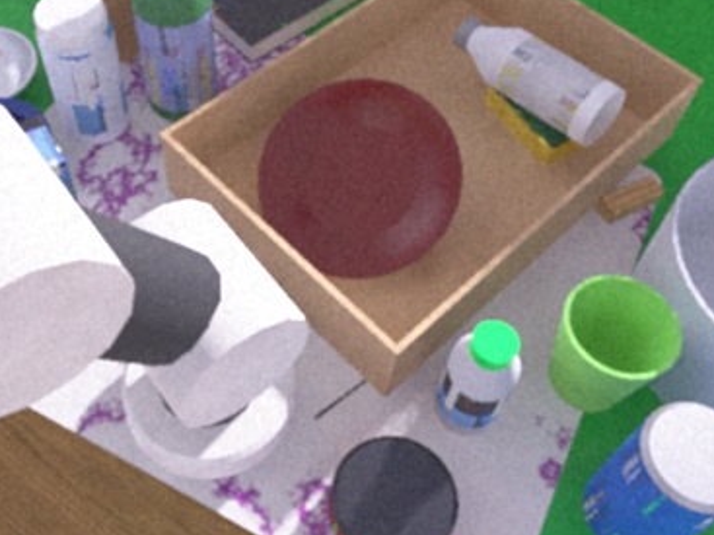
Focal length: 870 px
Operator: Which is farther out, the can at pixel (670, 483) or the spot at pixel (434, 249)?
Robot: The spot at pixel (434, 249).
Operator: The bottle at pixel (174, 20) or the spot at pixel (553, 160): which one is nearer the camera?
Robot: The bottle at pixel (174, 20).
Operator: What is the depth value of the spot at pixel (411, 353) in m?
Robot: Approx. 0.624 metres.
Operator: Tell me the distance from the viewpoint to the spot at pixel (314, 47). In m, please.
Robot: Approx. 0.753 metres.
Operator: Depth estimate for the spot at pixel (224, 436), please. In m, please.
Robot: Approx. 0.595 metres.
Operator: Work out which of the spot at pixel (181, 28) and the spot at pixel (689, 53) is closer to the camera.
Robot: The spot at pixel (181, 28).
